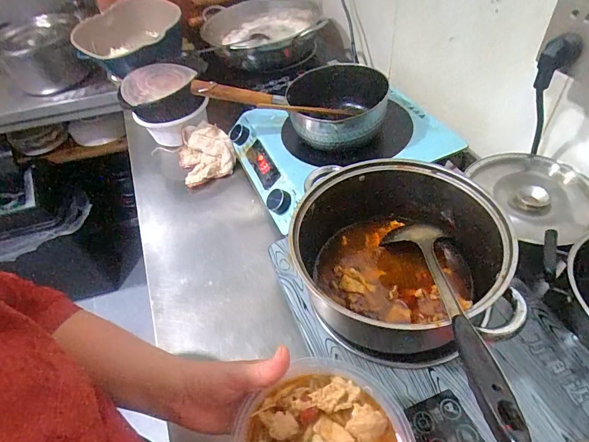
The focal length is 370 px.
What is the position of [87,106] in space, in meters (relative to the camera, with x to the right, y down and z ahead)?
(-0.684, -0.379, 1.224)

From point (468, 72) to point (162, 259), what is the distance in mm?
885

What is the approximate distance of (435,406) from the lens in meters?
0.391

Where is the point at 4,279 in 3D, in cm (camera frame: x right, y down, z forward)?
(-108.2, 21.7, 138.2)

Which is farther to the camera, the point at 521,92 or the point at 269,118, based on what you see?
the point at 521,92

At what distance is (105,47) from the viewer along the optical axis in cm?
101.4

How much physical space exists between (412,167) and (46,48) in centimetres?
126.2

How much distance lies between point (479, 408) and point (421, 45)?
2.151 ft

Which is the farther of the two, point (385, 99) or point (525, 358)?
point (385, 99)

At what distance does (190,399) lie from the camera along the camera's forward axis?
33.2 centimetres

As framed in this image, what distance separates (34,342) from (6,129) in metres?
0.774

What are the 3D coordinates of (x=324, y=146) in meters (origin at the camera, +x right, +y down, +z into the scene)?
(0.057, -0.142, 0.700)

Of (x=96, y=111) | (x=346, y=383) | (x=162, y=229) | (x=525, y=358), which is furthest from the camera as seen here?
(x=96, y=111)

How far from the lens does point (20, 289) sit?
139.3 centimetres

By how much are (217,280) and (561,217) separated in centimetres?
50.9

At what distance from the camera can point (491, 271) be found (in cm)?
43.6

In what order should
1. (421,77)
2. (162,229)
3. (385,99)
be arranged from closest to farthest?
(385,99) → (421,77) → (162,229)

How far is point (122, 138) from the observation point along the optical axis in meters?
1.324

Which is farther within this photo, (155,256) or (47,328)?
(47,328)

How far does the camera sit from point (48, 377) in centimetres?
139.0

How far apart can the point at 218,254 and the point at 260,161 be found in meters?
0.318

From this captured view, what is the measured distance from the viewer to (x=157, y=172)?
0.932 m

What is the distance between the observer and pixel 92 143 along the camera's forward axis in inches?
53.78
